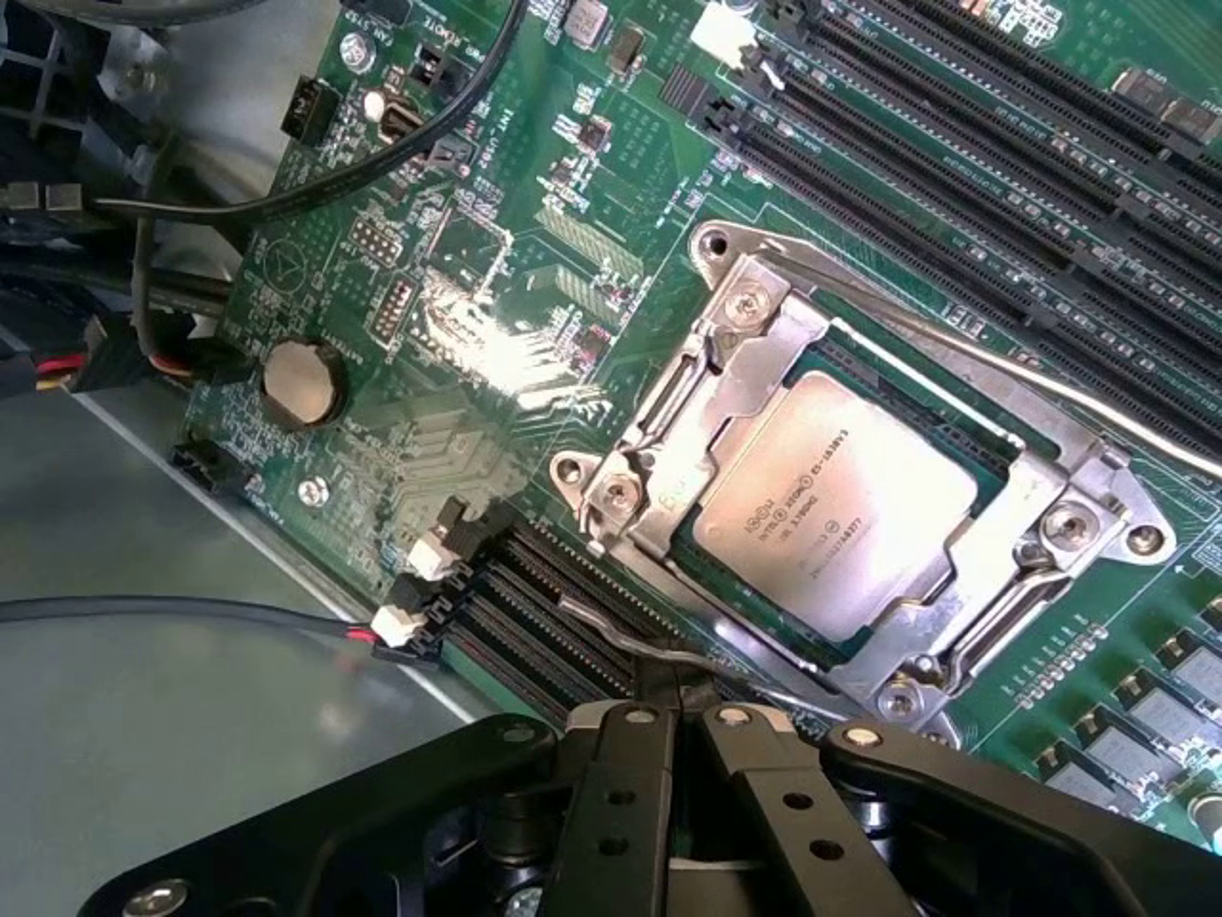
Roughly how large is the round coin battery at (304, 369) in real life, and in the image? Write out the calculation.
Real size ≈ 2.2 cm
Endpoints: (304, 337), (304, 428)
Size in the image = 428 − 337 = 91 px
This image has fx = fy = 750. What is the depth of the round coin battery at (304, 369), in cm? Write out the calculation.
Depth = focal length × real size ÷ size in the image = 750 × 2.2 ÷ 91 = 18.1 cm
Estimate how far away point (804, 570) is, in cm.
14.6
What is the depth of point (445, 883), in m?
0.093
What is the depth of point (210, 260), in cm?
20.3
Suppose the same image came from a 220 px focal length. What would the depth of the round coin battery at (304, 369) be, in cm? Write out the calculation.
Depth = focal length × real size ÷ size in the image = 220 × 2.2 ÷ 91 = 5.3 cm
